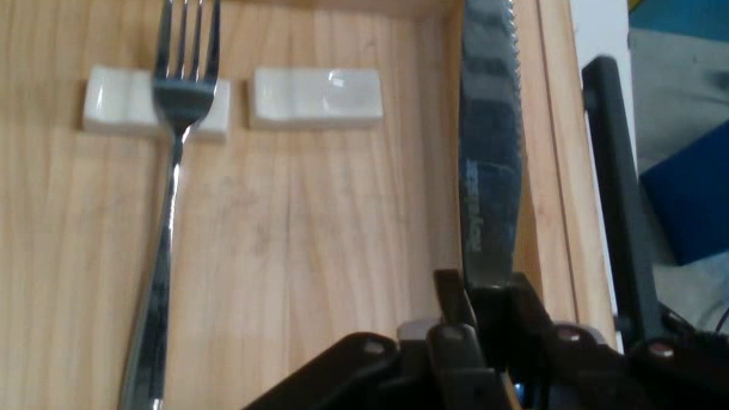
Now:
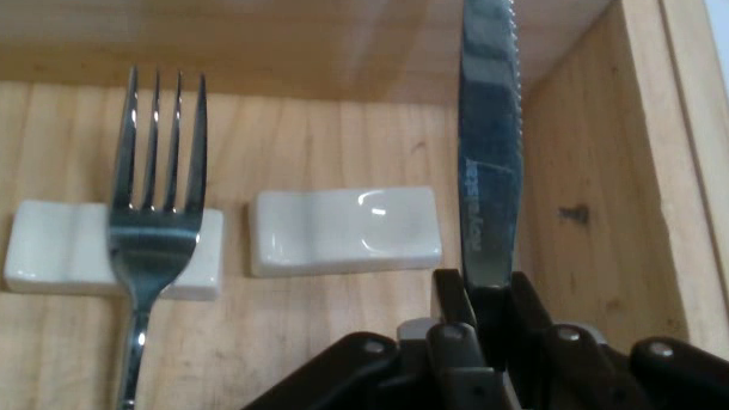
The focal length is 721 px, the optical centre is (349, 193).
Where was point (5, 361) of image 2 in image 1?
[83, 176]
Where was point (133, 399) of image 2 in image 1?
[171, 205]
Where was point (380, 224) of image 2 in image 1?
[341, 94]
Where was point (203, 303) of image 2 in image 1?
[217, 145]
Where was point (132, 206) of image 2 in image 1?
[168, 72]
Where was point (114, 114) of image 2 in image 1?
[150, 11]
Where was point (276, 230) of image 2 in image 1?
[268, 95]
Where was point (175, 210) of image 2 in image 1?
[198, 77]
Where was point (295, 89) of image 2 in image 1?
out of view
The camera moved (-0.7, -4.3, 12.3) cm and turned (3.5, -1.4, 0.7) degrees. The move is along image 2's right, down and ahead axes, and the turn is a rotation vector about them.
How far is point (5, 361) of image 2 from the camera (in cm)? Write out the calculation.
Same point in image 1: (83, 176)
Lens distortion: small
With the camera's turn undone = (83, 176) rotated by (-3.5, 1.4, -0.7) degrees = (103, 223)
Parallax in y = 223 - 361 = -138 px
Pixels from centre = 223 - 193 = 30 px
Depth = (focal length × move down - pixels from centre × move ahead) / parallax = (721 × (-4.3) - 30 × 12.3) / (-138) = (-3100.3 - 369) / (-138) = -3469.3 / (-138) = 25.1 cm
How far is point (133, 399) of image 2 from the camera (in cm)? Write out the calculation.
Same point in image 1: (171, 205)
Lens distortion: small
With the camera's turn undone = (171, 205) rotated by (-3.5, 1.4, -0.7) degrees = (190, 251)
Parallax in y = 251 - 399 = -148 px
Pixels from centre = 251 - 193 = 58 px
Depth = (focal length × move down - pixels from centre × move ahead) / parallax = (721 × (-4.3) - 58 × 12.3) / (-148) = (-3100.3 - 713.4) / (-148) = -3813.7 / (-148) = 25.8 cm
